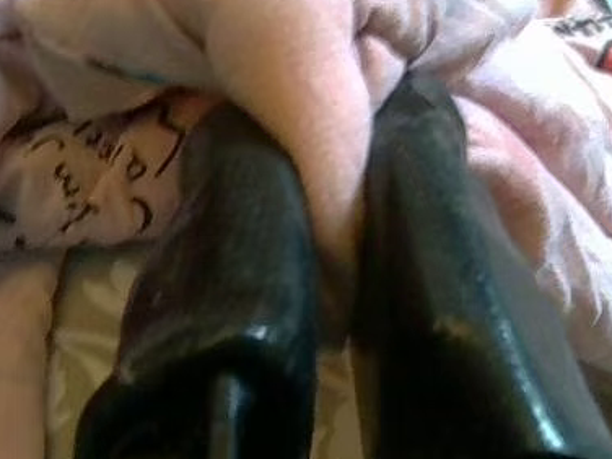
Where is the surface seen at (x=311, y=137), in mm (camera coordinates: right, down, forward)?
(0, -9, 65)

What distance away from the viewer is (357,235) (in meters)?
0.07

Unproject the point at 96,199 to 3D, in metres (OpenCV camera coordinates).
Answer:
(-0.095, -0.014, 0.290)

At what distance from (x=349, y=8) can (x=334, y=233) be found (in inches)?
1.10

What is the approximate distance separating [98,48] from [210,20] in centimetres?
3.0

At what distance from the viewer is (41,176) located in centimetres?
27.5

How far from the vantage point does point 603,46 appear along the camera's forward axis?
357 millimetres

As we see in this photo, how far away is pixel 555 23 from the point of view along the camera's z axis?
1.217ft

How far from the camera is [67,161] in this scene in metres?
0.29

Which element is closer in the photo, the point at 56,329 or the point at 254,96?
the point at 254,96

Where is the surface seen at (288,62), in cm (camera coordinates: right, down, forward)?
(-0.2, -1.8, 6.7)

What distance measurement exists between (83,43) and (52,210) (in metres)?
0.20

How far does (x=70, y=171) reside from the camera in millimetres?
286

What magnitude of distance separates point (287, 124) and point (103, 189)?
0.807ft

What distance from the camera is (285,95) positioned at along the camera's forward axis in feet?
0.22

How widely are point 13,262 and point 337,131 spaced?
26.0cm

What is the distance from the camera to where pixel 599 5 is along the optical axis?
0.40 m

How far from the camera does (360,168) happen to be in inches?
2.59
